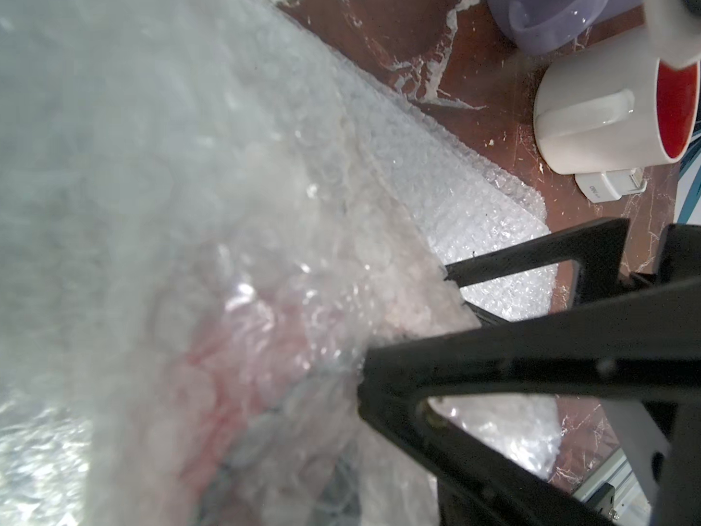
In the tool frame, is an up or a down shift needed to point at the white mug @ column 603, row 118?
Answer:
up
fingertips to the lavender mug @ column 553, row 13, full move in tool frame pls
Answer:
right 7.9cm, up 12.3cm and forward 14.0cm
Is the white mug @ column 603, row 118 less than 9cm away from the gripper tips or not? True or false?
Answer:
false
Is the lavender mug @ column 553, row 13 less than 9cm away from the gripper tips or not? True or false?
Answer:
false
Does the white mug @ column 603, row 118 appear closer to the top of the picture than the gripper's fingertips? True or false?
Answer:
true
